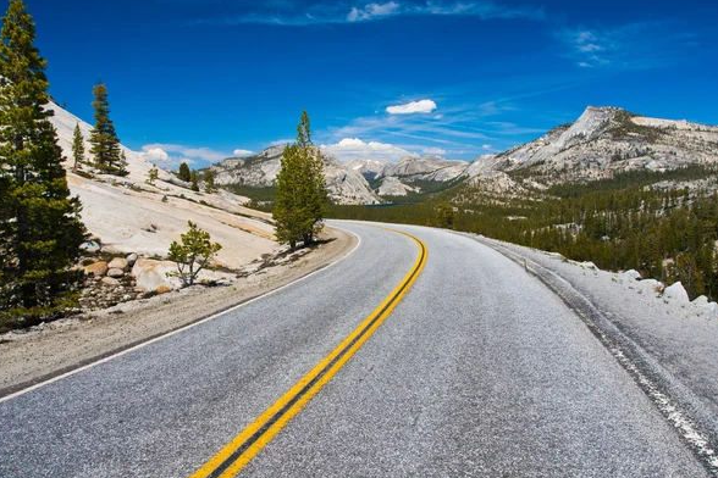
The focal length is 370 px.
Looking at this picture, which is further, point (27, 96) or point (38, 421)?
point (27, 96)

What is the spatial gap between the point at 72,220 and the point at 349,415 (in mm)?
14528

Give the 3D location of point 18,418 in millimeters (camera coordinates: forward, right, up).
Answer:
(4236, -3927, -2079)

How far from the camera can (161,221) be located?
81.5 ft

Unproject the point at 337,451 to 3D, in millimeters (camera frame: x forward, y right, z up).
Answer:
(3514, -205, -2046)

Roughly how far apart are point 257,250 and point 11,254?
50.6ft

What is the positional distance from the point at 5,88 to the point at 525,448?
1619cm

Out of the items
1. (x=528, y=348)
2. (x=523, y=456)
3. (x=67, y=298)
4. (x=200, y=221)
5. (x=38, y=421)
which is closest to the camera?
(x=523, y=456)

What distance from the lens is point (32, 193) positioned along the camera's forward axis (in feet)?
37.6

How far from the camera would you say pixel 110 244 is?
19.1 m

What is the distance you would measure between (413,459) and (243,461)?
1572mm

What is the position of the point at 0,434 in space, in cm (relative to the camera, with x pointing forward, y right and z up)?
(393, -384, -210)

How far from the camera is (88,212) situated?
69.5ft

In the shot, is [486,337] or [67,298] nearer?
[486,337]

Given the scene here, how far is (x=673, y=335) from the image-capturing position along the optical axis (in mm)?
6444

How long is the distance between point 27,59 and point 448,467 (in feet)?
53.1

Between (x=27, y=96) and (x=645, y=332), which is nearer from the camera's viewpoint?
(x=645, y=332)

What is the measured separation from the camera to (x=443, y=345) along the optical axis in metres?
6.22

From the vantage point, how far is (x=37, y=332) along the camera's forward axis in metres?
7.82

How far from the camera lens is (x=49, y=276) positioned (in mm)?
12023

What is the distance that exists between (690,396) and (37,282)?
1583cm

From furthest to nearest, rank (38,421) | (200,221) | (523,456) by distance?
(200,221), (38,421), (523,456)

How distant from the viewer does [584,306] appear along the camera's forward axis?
8347 millimetres
